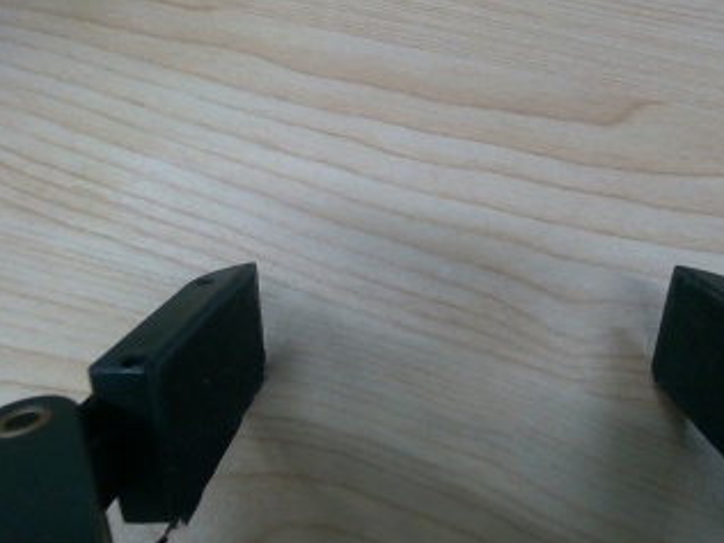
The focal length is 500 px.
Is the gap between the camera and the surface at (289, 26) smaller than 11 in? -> Yep
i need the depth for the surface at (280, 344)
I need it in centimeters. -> That's 10.7 cm.
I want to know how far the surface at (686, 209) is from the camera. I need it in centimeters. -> 11.2 cm, roughly.
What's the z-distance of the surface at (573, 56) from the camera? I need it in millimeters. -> Its depth is about 139 mm.
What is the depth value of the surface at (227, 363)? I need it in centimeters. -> Maybe 7.9 cm.
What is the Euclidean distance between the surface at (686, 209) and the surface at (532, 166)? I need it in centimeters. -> Approximately 3.8 cm.
